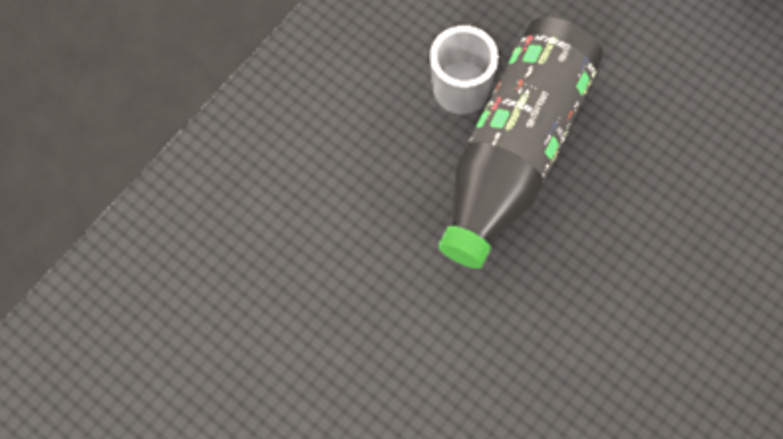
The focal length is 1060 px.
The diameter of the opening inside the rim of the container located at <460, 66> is 37 mm.
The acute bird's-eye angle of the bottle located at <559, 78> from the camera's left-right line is 63 deg.
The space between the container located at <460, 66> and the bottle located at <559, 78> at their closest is 5 mm.
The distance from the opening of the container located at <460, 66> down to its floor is 42 mm.
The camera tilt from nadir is 18 deg.
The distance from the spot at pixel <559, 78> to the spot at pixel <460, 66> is 84 mm.
